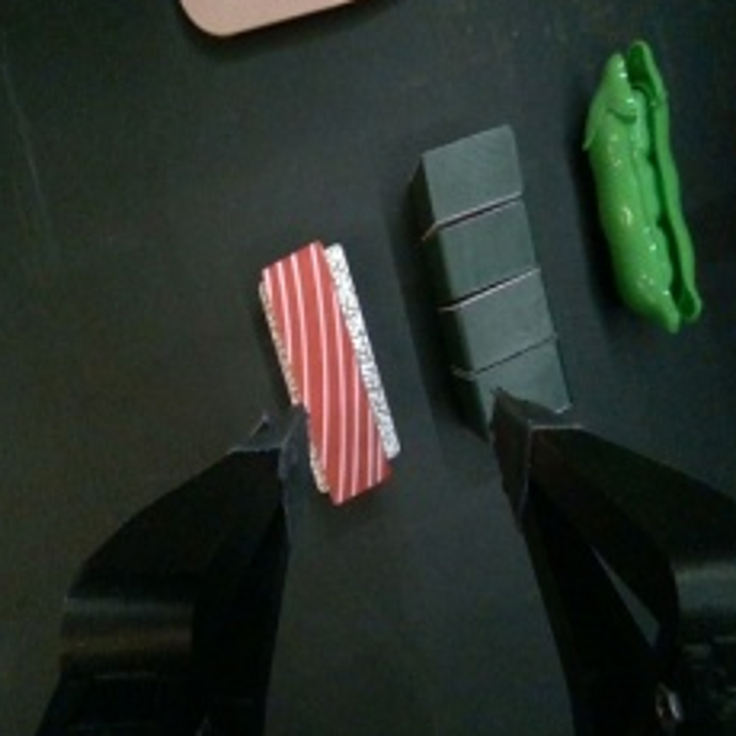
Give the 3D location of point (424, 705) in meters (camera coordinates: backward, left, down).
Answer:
(-0.217, -0.024, 0.110)

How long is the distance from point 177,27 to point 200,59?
0.045ft

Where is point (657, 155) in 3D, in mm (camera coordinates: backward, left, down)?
(-199, -117, -65)

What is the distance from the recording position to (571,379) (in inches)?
8.71

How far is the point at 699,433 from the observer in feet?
0.739

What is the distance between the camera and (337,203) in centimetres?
21.4

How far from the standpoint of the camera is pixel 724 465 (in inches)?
8.90

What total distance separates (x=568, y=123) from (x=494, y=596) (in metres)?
0.160

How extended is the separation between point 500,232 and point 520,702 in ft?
0.502

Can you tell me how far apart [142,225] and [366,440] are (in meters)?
0.114

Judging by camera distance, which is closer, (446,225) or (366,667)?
(446,225)

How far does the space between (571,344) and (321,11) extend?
0.153 m

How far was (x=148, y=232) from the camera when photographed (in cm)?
20.9

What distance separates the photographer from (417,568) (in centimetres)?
21.7

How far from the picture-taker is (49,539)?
20.8 centimetres

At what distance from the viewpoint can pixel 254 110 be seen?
0.694 ft

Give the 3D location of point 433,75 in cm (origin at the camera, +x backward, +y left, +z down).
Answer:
(-21.6, -2.8, -9.5)

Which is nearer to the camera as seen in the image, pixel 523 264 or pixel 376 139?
pixel 523 264

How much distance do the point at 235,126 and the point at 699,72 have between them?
208 mm

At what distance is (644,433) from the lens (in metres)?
0.225
